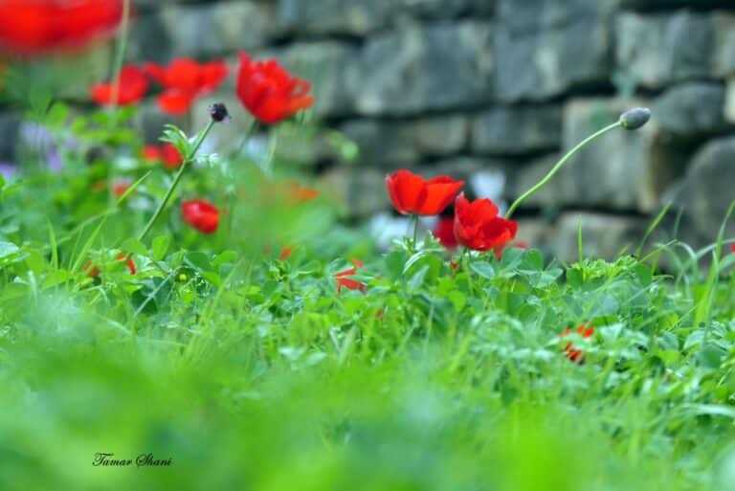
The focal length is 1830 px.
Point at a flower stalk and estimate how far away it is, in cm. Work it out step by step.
Pixel: (622, 122)
Edge pixels: (505, 214), (643, 107)
Apparent size = sqrt((643 - 505)**2 + (214 - 107)**2) = 175 px
True size ~ 13.1 cm
Distance = focal length * true size / apparent size = 1830 * 13.1 / 175 = 137.0 cm
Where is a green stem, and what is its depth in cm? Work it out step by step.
Pixel: (176, 180)
Edge pixels: (140, 240), (212, 120)
Apparent size = sqrt((212 - 140)**2 + (240 - 120)**2) = 140 px
True size ~ 10.5 cm
Distance = focal length * true size / apparent size = 1830 * 10.5 / 140 = 137.2 cm
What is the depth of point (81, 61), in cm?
120.9
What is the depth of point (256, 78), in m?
1.498
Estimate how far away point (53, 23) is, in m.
1.176
